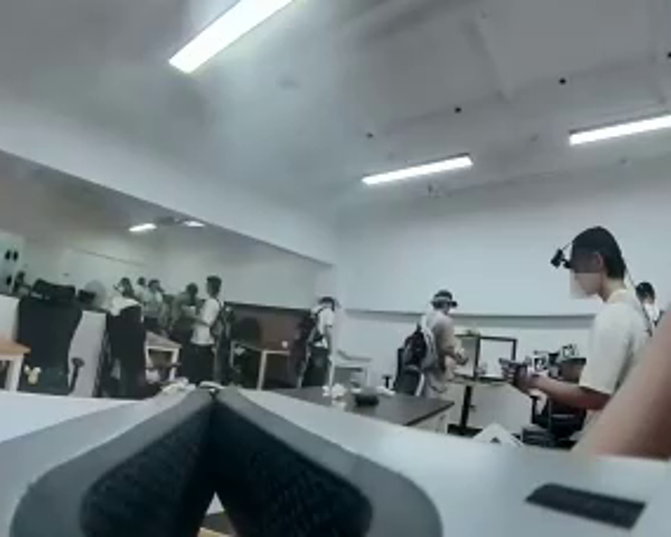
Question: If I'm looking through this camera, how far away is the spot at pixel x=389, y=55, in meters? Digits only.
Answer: 3.065

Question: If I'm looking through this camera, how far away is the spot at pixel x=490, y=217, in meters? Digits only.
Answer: 5.013

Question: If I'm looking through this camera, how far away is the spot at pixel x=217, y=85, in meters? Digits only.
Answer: 3.391

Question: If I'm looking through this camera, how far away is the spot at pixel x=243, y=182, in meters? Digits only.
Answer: 4.383

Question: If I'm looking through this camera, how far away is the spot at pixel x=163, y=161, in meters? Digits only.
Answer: 3.355

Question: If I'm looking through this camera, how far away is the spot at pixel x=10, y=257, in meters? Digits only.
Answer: 4.567

